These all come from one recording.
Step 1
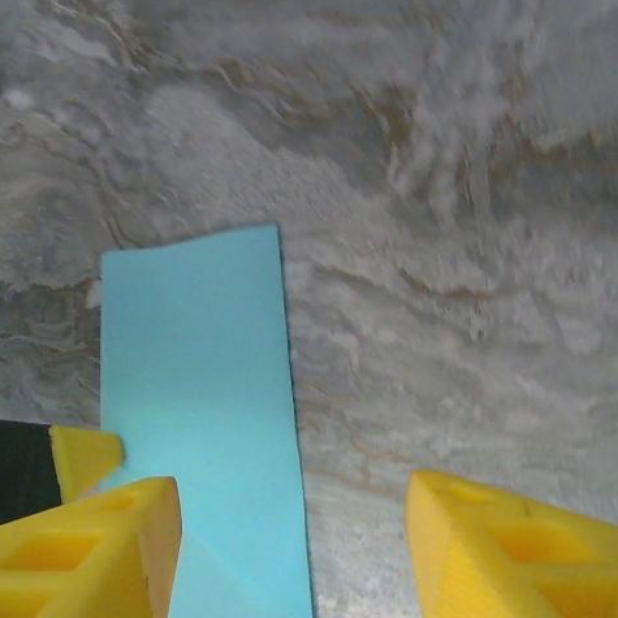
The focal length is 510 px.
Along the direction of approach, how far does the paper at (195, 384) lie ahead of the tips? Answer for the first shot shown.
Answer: 6.1 inches more.
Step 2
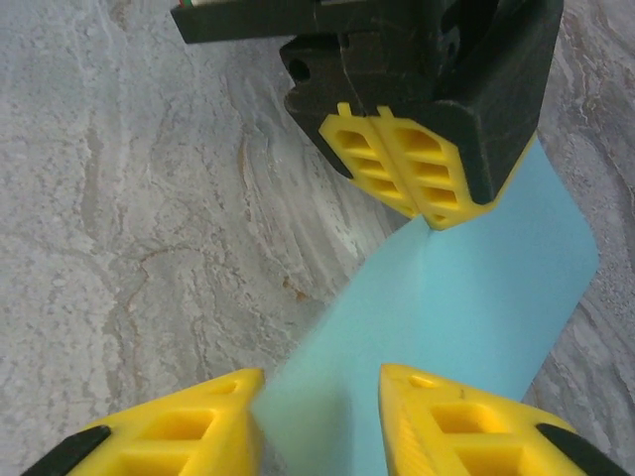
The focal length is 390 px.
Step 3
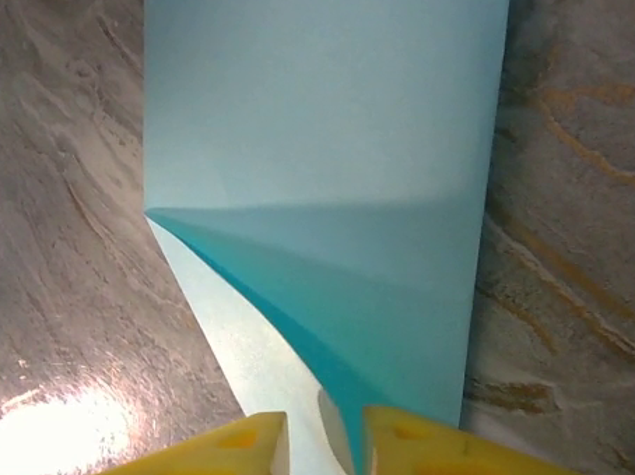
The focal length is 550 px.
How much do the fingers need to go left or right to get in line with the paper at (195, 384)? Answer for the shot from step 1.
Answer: Roughly 1.9 inches to the left.
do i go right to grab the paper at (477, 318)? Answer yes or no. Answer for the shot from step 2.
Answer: yes
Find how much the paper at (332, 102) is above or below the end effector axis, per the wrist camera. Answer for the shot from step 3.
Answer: Target offset 1.9 inches up.
